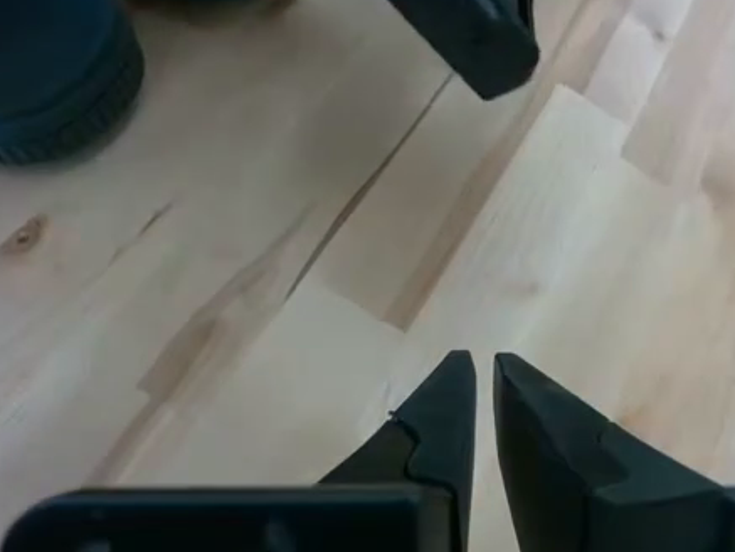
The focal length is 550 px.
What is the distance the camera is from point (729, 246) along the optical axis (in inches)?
10.65

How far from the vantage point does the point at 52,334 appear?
0.660ft

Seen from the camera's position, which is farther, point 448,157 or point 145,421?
point 448,157

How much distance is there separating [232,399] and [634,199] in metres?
0.217

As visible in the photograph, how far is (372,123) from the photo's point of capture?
0.844 feet

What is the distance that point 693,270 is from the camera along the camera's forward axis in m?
0.259

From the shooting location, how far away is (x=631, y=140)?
285mm

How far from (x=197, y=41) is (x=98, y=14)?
0.046 meters

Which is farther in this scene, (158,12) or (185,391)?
(158,12)

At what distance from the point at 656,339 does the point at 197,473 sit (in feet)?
0.664

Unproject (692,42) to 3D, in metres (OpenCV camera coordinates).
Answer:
(0.211, -0.152, 0.330)

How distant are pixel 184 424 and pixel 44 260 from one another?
0.079 meters

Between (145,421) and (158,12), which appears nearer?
(145,421)

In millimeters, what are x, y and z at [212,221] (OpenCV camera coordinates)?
(-61, -22, 226)

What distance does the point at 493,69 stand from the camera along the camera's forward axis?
157 mm

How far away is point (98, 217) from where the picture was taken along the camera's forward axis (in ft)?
0.719

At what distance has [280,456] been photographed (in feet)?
0.651

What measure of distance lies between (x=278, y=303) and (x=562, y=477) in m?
0.167

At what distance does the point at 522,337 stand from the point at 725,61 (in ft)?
0.848

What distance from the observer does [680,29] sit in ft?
1.093

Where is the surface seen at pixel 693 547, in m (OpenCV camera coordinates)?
(0.023, 0.019, 0.036)
